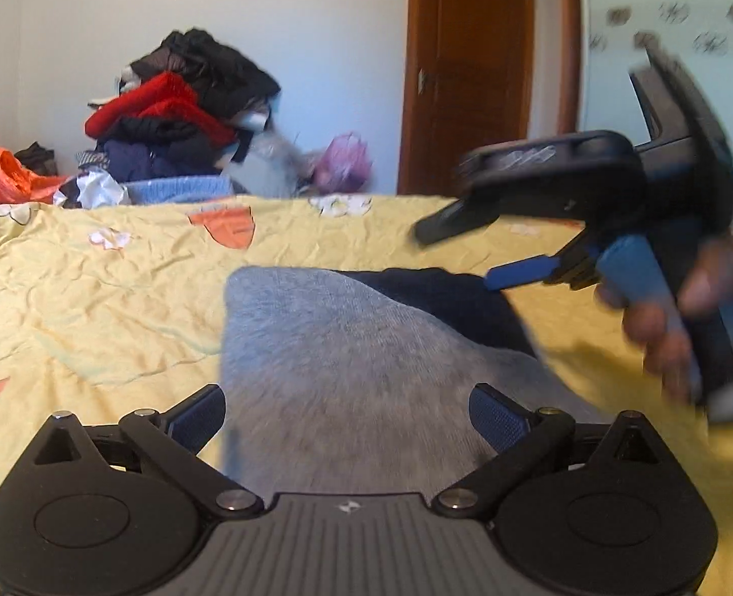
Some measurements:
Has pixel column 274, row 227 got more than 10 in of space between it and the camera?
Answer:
yes
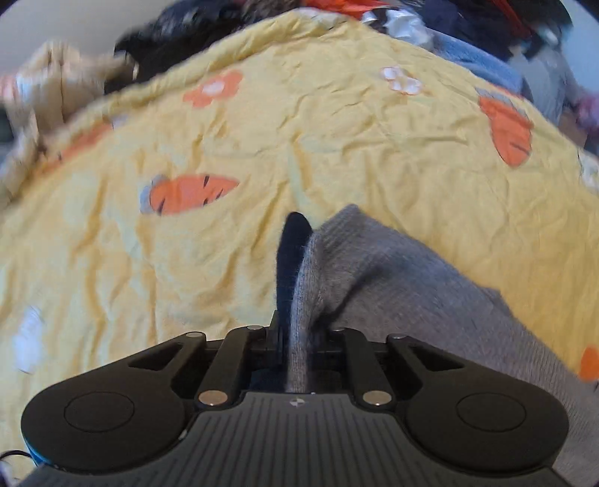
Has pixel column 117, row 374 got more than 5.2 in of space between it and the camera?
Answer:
no
